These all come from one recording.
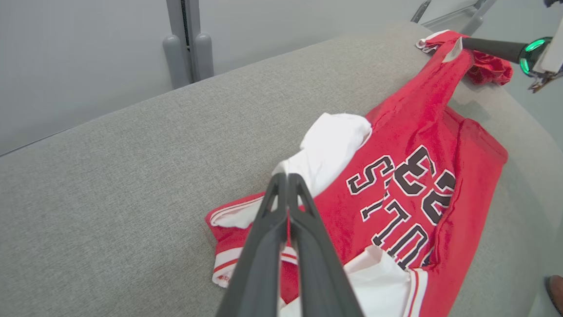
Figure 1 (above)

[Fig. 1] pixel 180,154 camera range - 26.9 cm
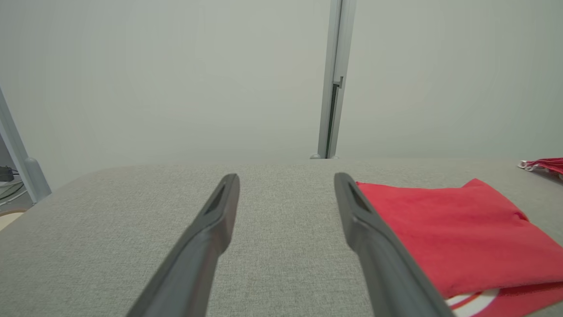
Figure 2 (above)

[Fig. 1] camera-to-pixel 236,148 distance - 28.6 cm
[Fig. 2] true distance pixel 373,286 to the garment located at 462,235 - 23.4 cm
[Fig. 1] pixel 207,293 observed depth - 20.0 cm
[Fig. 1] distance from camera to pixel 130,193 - 23.5 cm
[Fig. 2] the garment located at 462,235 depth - 23.1 cm
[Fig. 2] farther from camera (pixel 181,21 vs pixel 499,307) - pixel 181,21
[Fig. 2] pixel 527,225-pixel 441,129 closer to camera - pixel 527,225
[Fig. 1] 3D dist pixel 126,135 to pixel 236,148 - 12.3 cm
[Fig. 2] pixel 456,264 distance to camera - 20.4 cm
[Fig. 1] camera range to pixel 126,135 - 27.2 cm
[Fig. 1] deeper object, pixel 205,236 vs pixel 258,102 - pixel 258,102
